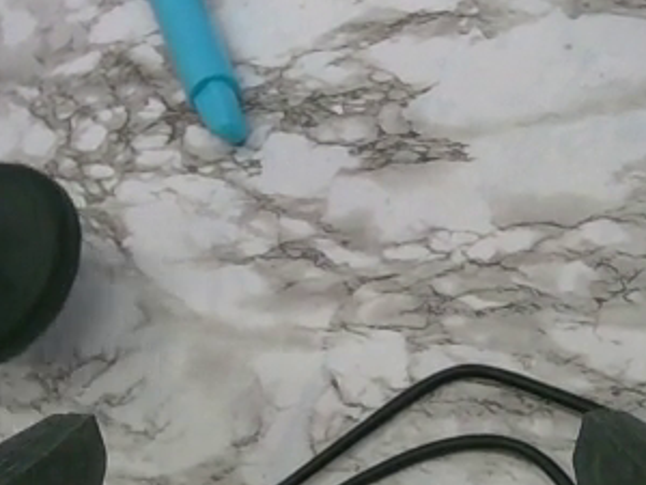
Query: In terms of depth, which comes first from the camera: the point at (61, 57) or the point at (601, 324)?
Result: the point at (601, 324)
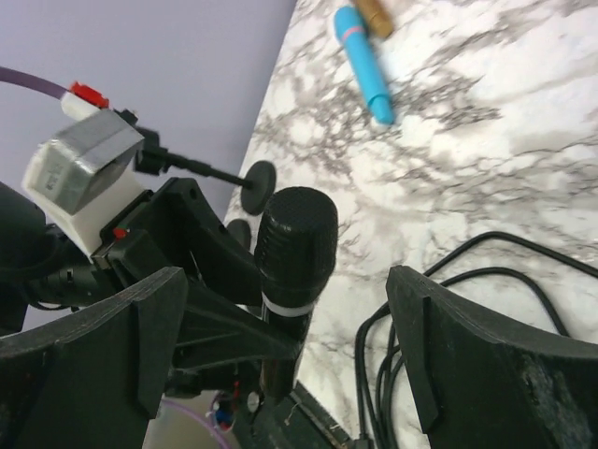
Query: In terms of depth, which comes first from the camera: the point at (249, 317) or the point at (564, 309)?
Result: the point at (249, 317)
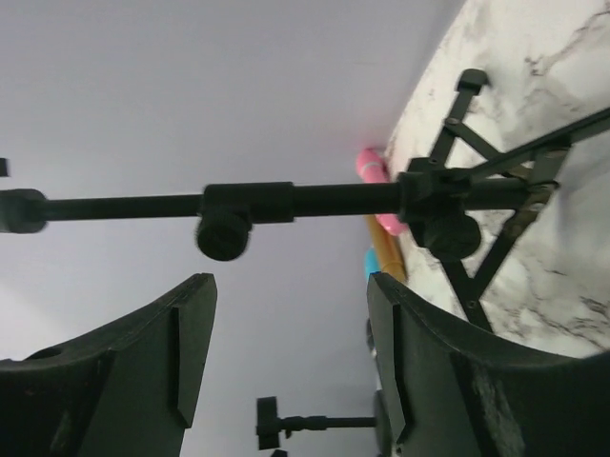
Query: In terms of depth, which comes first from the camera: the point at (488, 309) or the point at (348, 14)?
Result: the point at (488, 309)
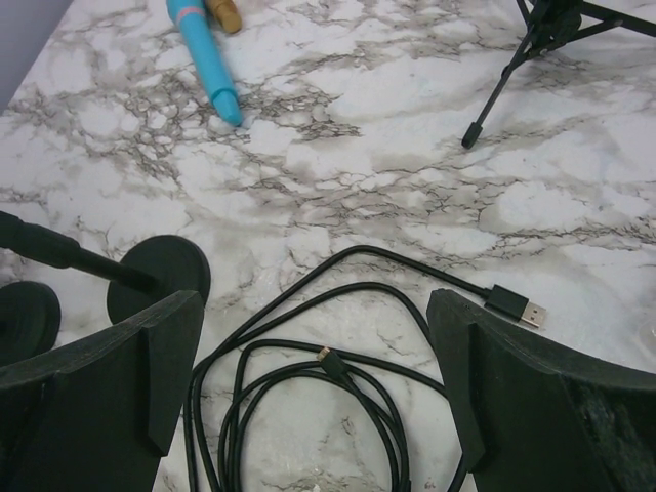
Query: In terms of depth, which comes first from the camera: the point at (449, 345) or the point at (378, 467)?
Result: the point at (449, 345)
